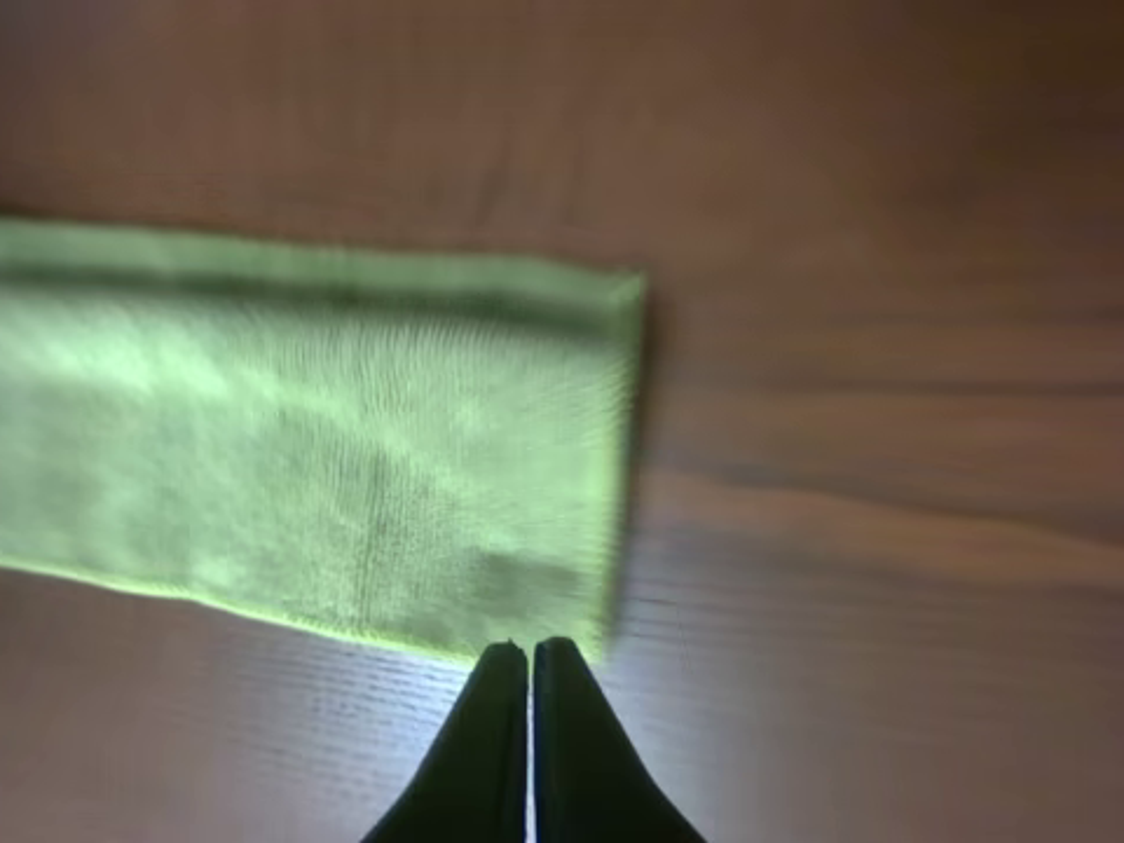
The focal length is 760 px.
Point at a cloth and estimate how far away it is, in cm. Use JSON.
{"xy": [296, 434], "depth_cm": 23.6}
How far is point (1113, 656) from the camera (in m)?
0.181
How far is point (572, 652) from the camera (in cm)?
8.8
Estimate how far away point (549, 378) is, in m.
0.210
